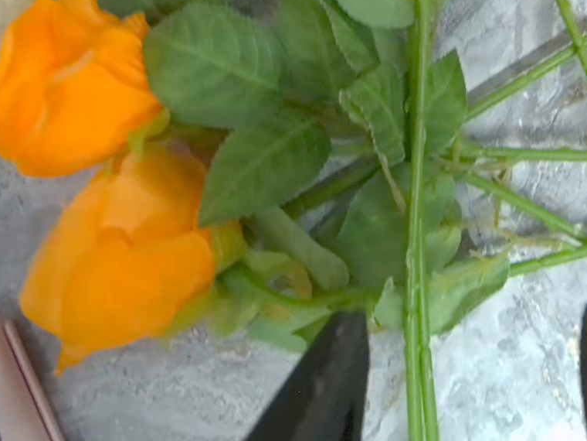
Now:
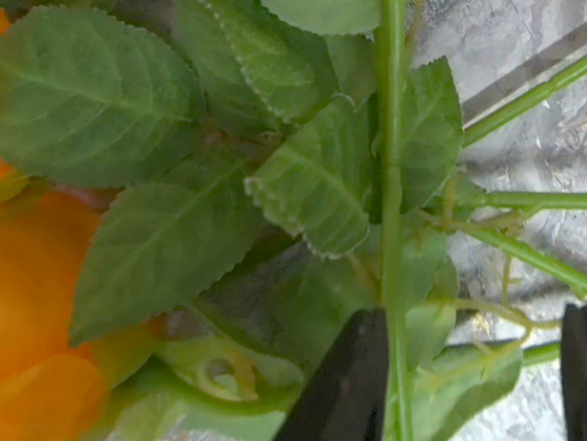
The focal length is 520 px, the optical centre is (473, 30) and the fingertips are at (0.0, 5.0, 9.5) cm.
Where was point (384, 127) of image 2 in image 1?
[414, 93]
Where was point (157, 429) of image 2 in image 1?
[236, 322]
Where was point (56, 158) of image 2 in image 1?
[195, 104]
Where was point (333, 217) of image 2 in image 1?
[386, 133]
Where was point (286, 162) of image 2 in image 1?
[363, 89]
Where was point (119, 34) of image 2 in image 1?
[241, 23]
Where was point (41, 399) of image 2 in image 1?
[174, 266]
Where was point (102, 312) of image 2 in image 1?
[220, 209]
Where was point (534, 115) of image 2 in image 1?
[516, 102]
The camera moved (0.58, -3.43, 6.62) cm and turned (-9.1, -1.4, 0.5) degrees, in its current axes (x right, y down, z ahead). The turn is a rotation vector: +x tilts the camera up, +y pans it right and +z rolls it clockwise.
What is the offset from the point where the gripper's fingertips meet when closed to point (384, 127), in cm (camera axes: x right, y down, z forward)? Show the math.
Same point in image 1: (414, 93)
Lens distortion: small
Corrected for the turn = (414, 93) rotated by (9.1, 1.4, -0.5) degrees = (427, 10)
Shift in y = 10 - 127 = -117 px
Pixels from centre = 10 - 30 = -20 px
Depth = (focal length · move down - pixels from centre · move ahead) / shift = (520 · (-3.43) - (-20) · 6.62) / (-117) = (-1783.6 - (-132.4)) / (-117) = -1651.2 / (-117) = 14.1 cm
Right of the camera = (x - centre x) · depth / focal length = (384 - 473) · 14.1 / 520 = -2.4 cm
Down from the camera = (y - centre y) · depth / focal length = (127 - 30) · 14.1 / 520 = 2.6 cm
Offset = (right, down, depth) - fingertips = (-2.4, 2.6, 14.1) - (0.0, 5.0, 9.5) = (-2.4, -2.4, 4.6) cm
Would closing now pinch that exact spot? no
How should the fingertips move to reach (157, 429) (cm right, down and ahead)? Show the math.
Same point in image 1: (236, 322)
Lens distortion: small
Corrected for the turn = (236, 322) rotated by (9.1, 1.4, -0.5) degrees = (269, 221)
Shift in y = 221 - 429 = -208 px
Pixels from centre = 221 - 30 = 191 px
Depth = (focal length · move down - pixels from centre · move ahead) / shift = (520 · (-3.43) - 191 · 6.62) / (-208) = (-1783.6 - 1264.42) / (-208) = -3048.02 / (-208) = 14.7 cm
Right of the camera ≈ -9.0 cm
Down from the camera ≈ 10.6 cm
Offset = (right, down, depth) - fingertips = (-9.0, 10.6, 14.7) - (0.0, 5.0, 9.5) = (-9.0, 5.6, 5.2) cm
Would closing now pinch that exact spot? no
